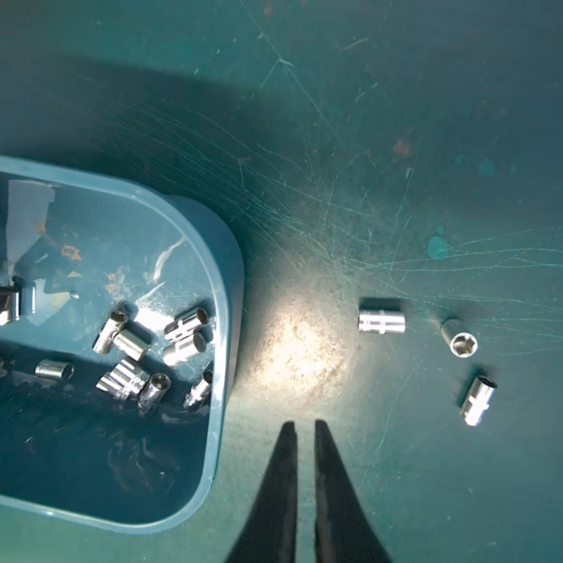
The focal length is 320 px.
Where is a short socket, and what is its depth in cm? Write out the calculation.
Pixel: (188, 346)
Opposite edges: (164, 360), (204, 339)
Size in the image = √((204 − 164)² + (360 − 339)²) = 45 px
Real size ≈ 2.8 cm
Depth = focal length × real size ÷ size in the image = 320 × 2.8 ÷ 45 = 19.9 cm
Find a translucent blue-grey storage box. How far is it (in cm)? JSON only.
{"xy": [16, 438], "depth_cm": 19.2}
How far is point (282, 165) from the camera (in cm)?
17.7
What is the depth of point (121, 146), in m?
0.183
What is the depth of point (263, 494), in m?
0.072
